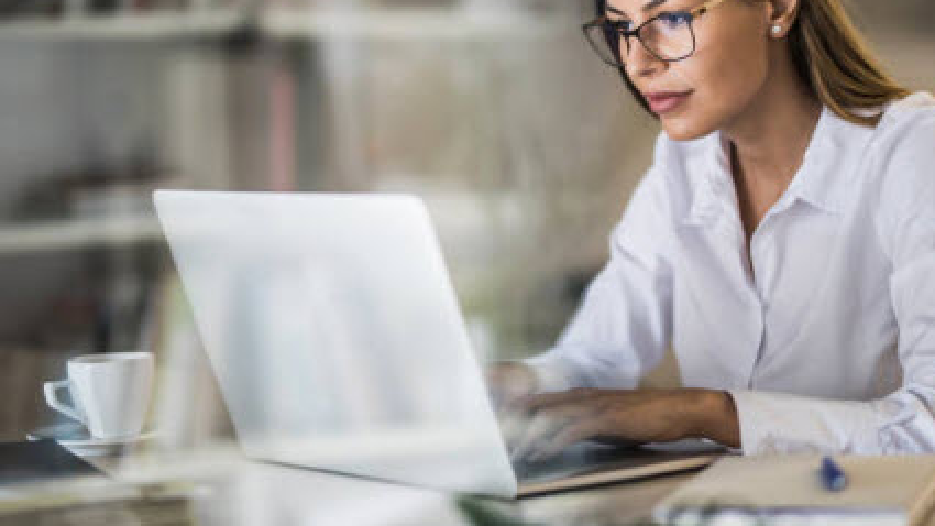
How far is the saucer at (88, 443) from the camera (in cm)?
204.3
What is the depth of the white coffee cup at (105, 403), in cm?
202.8
